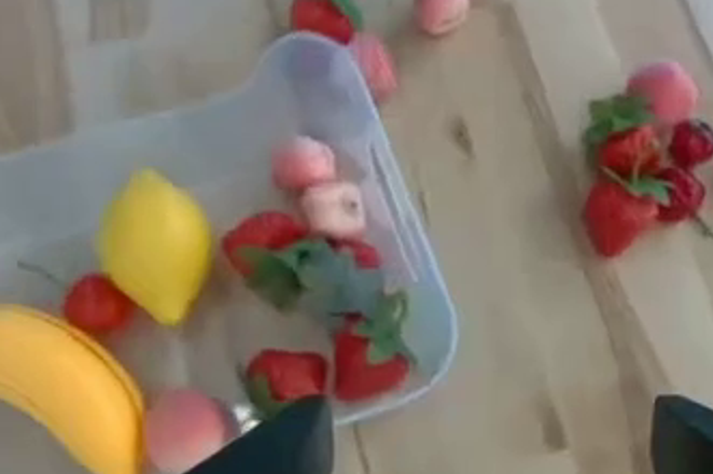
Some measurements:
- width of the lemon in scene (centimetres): 4.6
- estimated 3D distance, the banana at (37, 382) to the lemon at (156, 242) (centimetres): 6.6
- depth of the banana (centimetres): 25.5
